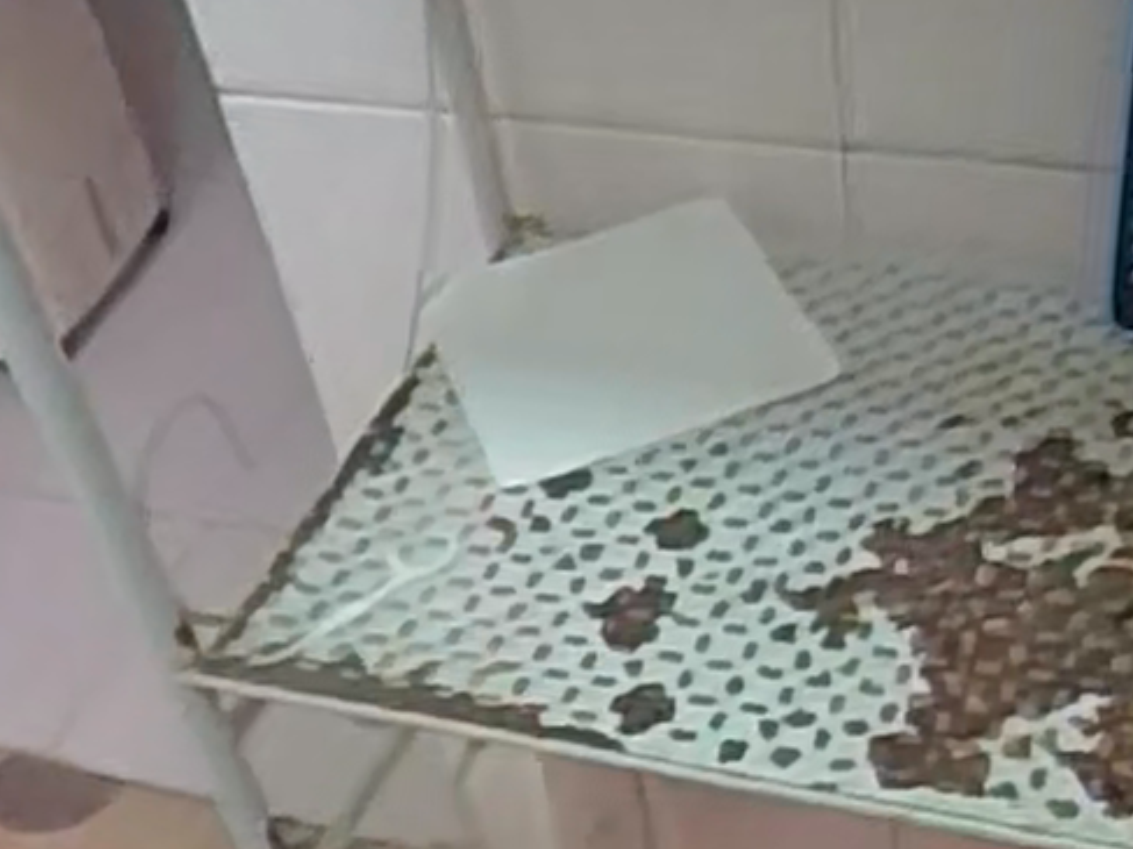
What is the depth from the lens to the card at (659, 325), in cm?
61.7
